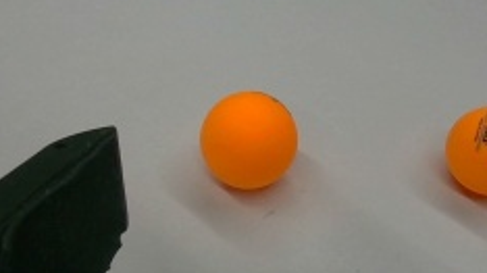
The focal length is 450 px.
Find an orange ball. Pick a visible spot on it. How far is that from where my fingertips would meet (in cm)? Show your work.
Where the fingertips would meet: pixel (338, 142), depth ~ 11.2 cm
Orange ball: pixel (250, 130), depth ~ 17.2 cm
Ahead = object depth - fingertip depth = 17.2 - 11.2 = 6.0 cm
Right of the fingertips ~ -2.9 cm
Down from the fingertips ~ -0.1 cm
Total distance = sqrt(ahead**2 + right**2 + down**2) = sqrt(6.0**2 + (-2.9)**2 + (-0.1)**2) = 6.7 cm
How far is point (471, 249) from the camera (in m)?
0.191
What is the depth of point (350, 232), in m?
0.189
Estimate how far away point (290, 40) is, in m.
0.292
